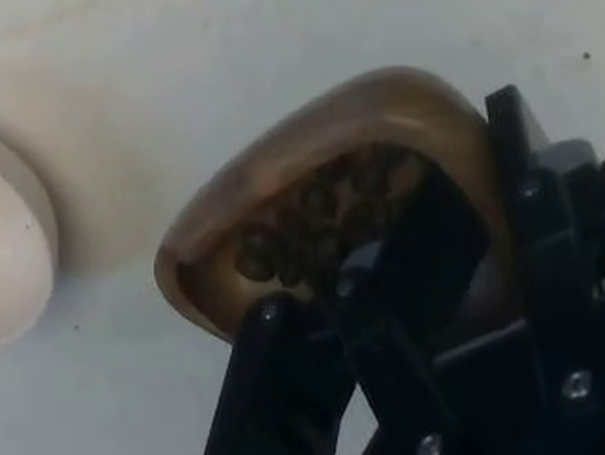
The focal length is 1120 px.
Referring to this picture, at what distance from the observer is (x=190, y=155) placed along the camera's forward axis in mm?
547

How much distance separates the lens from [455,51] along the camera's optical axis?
1.641ft

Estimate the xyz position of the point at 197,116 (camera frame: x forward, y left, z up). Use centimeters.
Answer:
(53.5, 4.9, 5.2)

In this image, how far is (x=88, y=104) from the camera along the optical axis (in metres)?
0.541

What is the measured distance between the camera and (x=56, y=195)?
570mm

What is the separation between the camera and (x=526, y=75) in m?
0.501

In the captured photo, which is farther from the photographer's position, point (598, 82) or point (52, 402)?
point (52, 402)

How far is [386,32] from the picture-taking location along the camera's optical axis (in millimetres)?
500

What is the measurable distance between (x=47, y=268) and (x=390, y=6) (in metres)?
0.198

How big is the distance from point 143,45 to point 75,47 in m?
0.032

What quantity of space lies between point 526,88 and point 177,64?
158 mm

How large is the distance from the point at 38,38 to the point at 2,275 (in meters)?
0.125

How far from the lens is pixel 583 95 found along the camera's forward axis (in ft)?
1.647

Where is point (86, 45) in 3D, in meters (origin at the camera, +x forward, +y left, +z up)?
(0.525, 0.097, 0.082)

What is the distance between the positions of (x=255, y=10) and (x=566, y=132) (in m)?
0.150

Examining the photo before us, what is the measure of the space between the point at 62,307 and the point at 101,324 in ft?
0.072

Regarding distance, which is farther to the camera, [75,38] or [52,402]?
[52,402]

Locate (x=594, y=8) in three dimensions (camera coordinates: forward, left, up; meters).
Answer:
(0.481, -0.124, 0.092)

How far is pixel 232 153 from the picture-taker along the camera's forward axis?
543 mm

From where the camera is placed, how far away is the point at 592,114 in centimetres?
50.6
